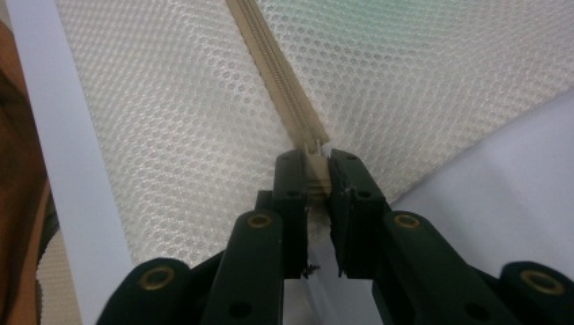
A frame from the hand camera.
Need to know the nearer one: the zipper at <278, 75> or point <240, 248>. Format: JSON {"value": "point <240, 248>"}
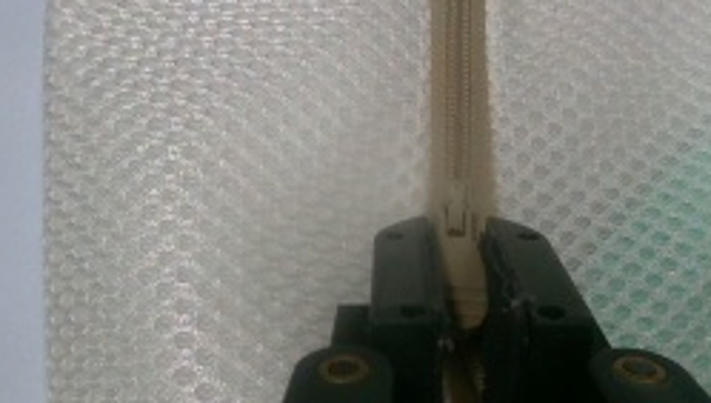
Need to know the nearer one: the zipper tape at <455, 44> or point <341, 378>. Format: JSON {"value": "point <341, 378>"}
